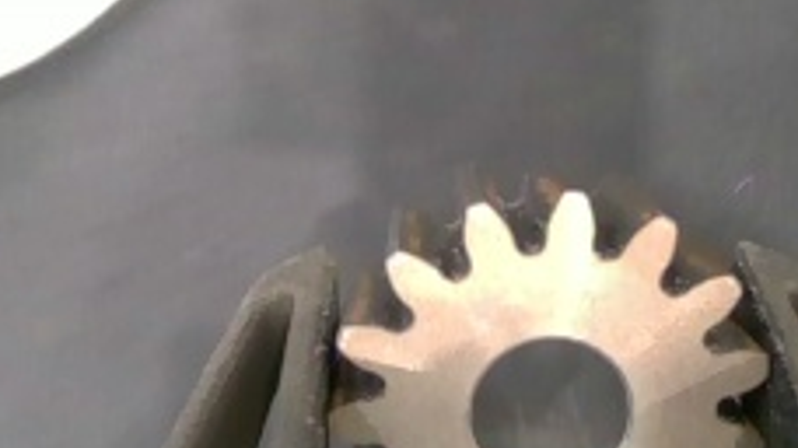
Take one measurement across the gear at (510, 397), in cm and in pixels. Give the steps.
Real size ≈ 3.2 cm
Edge pixels: (380, 392), (719, 407)
Apparent size = √((719 − 380)² + (407 − 392)²) = 339 px
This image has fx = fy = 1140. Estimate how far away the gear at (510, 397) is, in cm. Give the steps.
Depth = focal length × real size / apparent size = 1140 × 3.2 / 339 = 10.8 cm
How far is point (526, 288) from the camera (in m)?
0.10
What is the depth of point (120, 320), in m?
0.18
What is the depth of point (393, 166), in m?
0.17
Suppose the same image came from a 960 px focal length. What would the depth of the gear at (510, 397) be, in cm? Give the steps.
Depth = focal length × real size / apparent size = 960 × 3.2 / 339 = 9.1 cm
